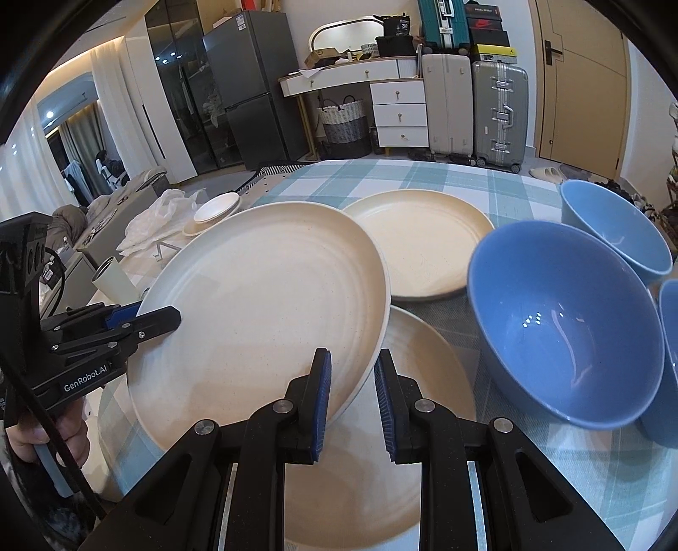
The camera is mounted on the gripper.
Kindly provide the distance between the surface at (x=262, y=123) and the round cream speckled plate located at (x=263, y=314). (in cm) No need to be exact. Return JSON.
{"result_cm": 210}
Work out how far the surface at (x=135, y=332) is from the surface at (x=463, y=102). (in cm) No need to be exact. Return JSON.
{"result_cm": 175}
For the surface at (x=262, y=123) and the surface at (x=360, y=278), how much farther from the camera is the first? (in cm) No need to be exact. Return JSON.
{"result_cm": 148}
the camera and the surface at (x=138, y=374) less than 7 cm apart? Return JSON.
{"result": false}
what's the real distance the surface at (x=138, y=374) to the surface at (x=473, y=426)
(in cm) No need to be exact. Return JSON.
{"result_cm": 20}
